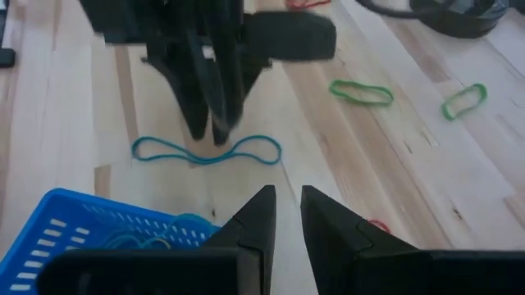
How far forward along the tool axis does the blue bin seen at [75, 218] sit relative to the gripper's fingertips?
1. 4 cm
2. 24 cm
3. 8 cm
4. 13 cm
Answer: 3
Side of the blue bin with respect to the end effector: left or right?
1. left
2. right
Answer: 1
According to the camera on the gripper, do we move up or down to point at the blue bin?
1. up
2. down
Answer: 2
